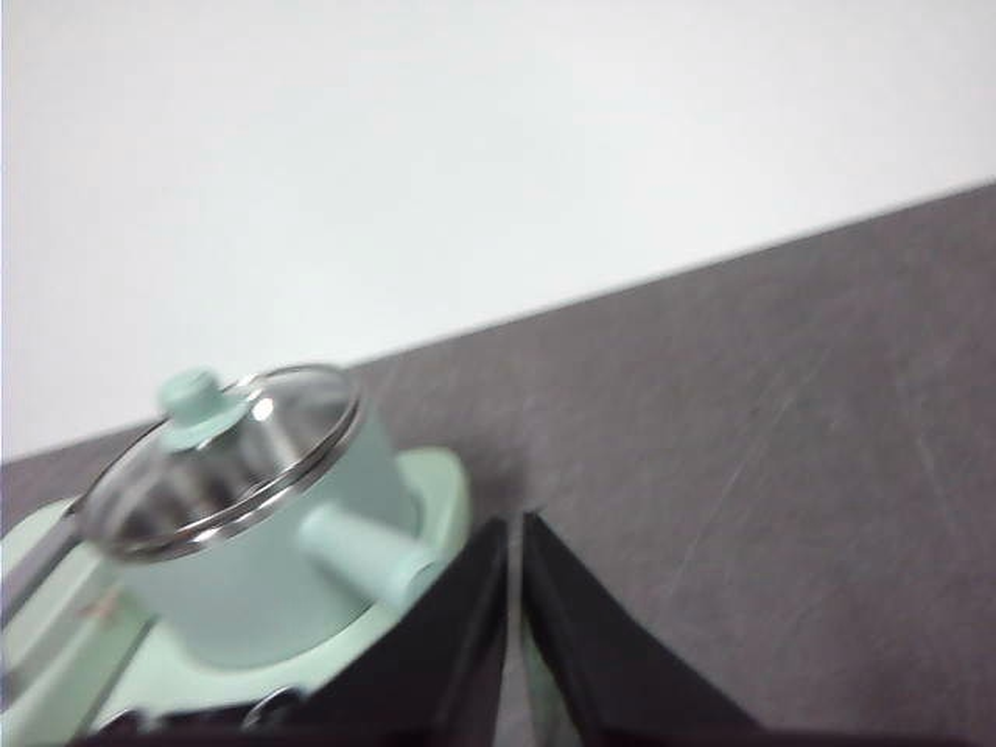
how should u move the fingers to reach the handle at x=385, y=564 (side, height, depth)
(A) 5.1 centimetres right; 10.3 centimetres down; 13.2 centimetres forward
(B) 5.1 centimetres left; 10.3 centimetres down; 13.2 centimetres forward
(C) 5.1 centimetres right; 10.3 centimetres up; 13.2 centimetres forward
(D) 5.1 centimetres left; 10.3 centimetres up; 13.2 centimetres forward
(B) 5.1 centimetres left; 10.3 centimetres down; 13.2 centimetres forward
